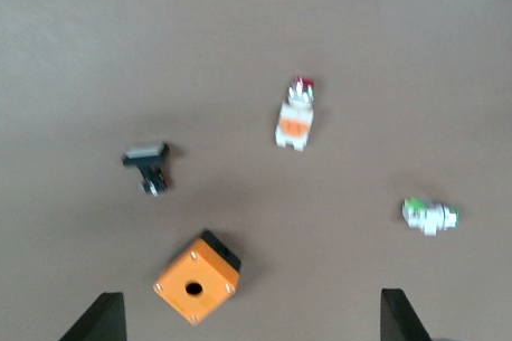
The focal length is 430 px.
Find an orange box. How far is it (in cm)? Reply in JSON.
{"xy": [201, 277], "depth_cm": 52.1}
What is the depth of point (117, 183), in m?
0.560
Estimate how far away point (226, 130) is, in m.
0.536
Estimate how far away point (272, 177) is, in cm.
55.1
